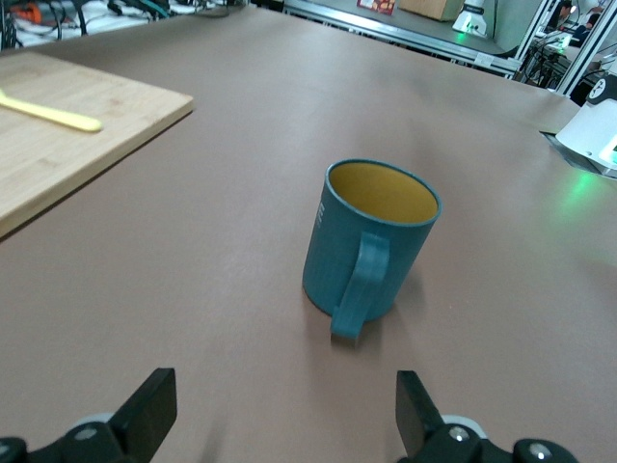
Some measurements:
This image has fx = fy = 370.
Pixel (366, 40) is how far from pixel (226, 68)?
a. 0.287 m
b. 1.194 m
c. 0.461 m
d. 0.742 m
d

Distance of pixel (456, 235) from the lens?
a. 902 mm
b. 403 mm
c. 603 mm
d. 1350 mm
b

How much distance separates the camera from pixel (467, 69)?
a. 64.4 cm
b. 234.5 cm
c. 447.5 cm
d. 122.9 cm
d

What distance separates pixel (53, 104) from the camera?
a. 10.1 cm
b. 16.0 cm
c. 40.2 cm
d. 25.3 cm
c

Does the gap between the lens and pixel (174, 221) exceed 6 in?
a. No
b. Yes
b

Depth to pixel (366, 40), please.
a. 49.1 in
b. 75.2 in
a

